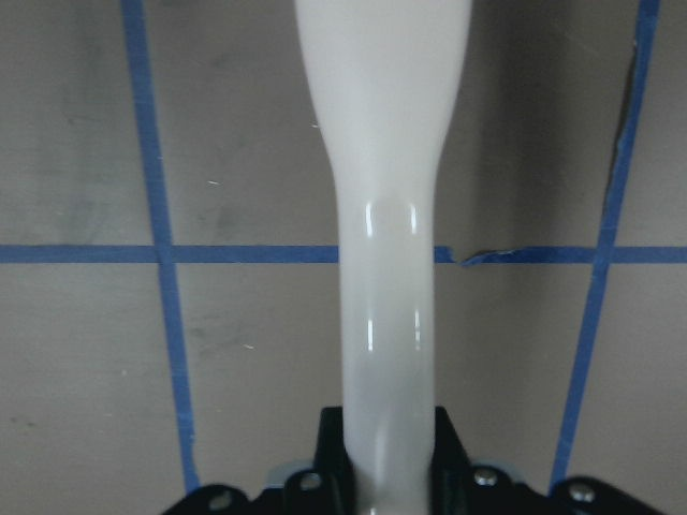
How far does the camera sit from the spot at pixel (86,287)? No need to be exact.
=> 0.27 m.
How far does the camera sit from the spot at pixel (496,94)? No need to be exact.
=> 0.24 m.
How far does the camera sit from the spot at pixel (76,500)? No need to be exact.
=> 0.32 m.
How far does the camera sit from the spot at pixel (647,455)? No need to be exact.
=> 0.32 m.
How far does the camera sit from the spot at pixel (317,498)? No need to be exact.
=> 0.11 m.
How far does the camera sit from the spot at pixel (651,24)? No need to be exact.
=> 0.23 m.
